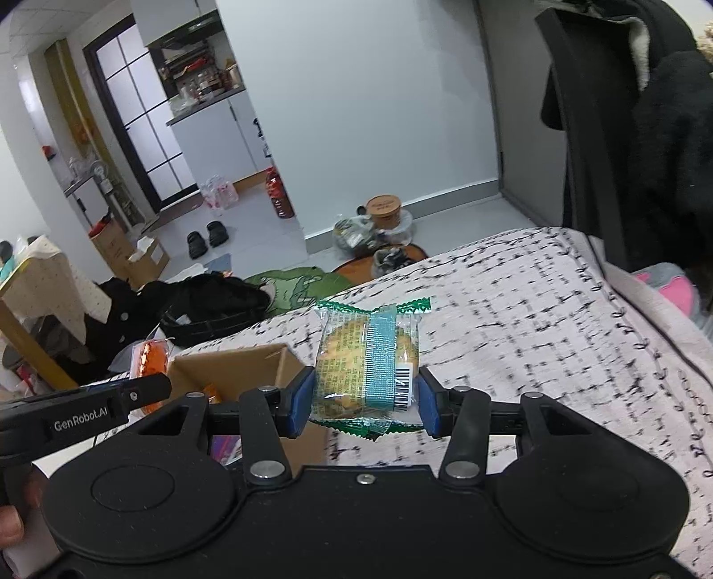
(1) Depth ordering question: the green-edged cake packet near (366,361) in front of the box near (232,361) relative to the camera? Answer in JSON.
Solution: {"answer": true}
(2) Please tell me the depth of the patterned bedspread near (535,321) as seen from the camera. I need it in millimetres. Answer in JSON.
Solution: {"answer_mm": 328}
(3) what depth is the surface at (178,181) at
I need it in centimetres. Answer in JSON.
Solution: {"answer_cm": 258}
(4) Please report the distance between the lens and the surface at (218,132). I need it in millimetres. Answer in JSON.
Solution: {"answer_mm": 2004}
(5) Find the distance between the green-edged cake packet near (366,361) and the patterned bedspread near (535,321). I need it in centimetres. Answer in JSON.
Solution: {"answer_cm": 27}
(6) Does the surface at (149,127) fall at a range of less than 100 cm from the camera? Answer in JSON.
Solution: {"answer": false}
